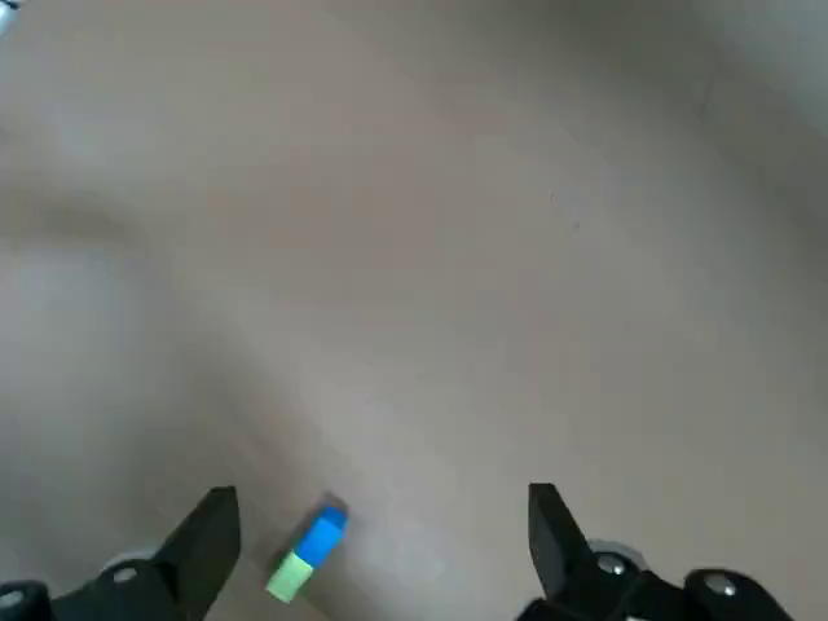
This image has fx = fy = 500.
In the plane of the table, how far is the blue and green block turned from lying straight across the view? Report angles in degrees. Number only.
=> 53
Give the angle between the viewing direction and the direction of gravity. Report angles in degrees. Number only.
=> 8
